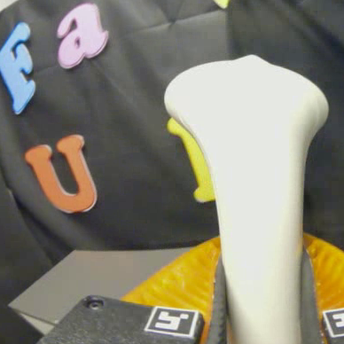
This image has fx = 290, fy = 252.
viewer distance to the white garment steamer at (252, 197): 0.116 meters
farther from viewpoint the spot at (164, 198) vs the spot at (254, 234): the spot at (164, 198)
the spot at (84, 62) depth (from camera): 0.796 meters
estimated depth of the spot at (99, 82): 0.798 meters
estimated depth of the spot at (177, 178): 0.833 meters
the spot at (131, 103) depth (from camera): 0.782 meters
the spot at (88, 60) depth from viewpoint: 0.791 meters
